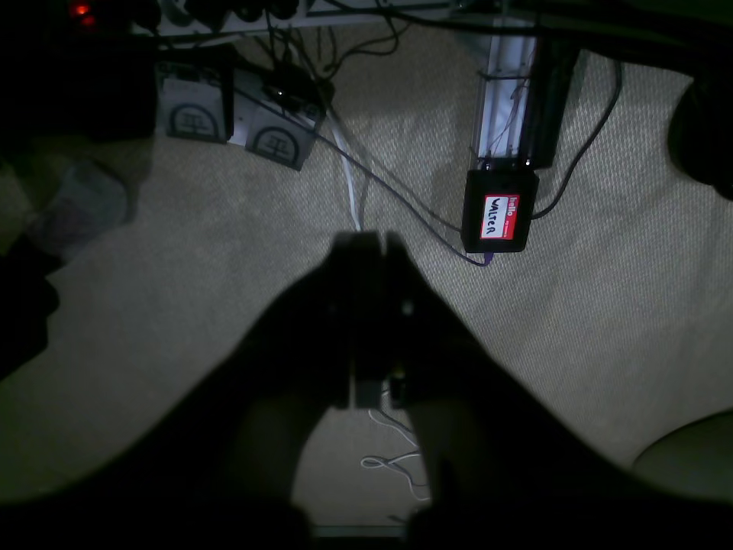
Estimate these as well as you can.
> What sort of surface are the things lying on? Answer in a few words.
A greyish, woven-looking fabric surface.
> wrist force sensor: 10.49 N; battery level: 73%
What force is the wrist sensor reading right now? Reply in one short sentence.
The wrist force sensor reads 10.49 N.
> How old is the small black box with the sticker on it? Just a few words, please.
Can't tell from the photo.
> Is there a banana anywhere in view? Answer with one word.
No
> What's the range from the camera to pixel (652, 421)?
approximately 91.0 cm
> Find the distance between the red-and-white name sticker @ (498, 215) and the camera.
approximately 62.8 cm
